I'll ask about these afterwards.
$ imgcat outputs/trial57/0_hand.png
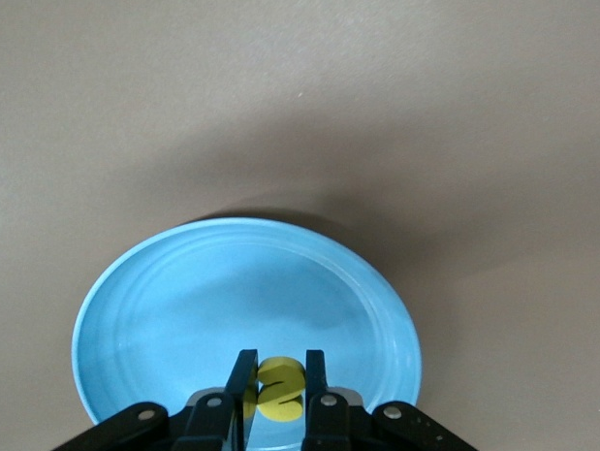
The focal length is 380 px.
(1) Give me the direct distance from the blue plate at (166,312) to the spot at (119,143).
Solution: about 0.099 m
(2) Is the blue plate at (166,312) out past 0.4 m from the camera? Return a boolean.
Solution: false
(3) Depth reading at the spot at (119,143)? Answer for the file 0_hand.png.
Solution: about 0.198 m
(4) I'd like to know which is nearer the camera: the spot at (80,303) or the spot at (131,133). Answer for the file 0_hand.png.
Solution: the spot at (131,133)
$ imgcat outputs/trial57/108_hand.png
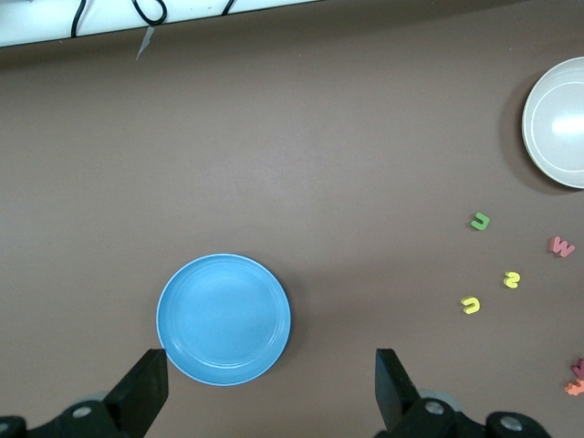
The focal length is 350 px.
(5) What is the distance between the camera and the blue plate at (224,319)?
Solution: about 0.540 m
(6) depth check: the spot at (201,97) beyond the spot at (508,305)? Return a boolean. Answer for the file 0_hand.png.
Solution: false
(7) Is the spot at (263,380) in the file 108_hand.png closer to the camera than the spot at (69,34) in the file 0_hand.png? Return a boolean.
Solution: false
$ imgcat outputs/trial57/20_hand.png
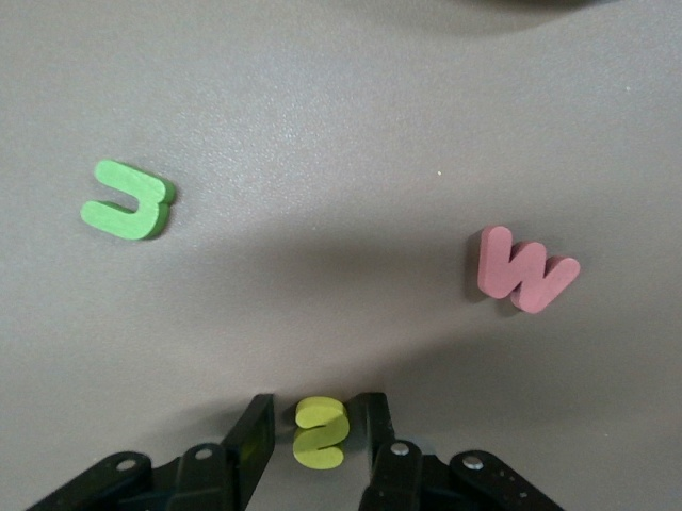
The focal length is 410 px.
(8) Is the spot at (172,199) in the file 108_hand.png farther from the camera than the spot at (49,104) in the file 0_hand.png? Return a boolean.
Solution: true
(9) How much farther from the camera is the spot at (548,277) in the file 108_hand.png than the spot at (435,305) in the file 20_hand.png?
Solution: 0.403 m
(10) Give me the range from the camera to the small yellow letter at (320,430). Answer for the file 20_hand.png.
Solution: about 0.148 m
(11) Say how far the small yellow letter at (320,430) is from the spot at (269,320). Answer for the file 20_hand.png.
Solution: about 0.043 m
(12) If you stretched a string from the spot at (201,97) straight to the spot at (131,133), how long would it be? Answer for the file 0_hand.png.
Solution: about 0.042 m
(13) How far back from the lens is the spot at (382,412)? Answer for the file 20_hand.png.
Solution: about 0.142 m
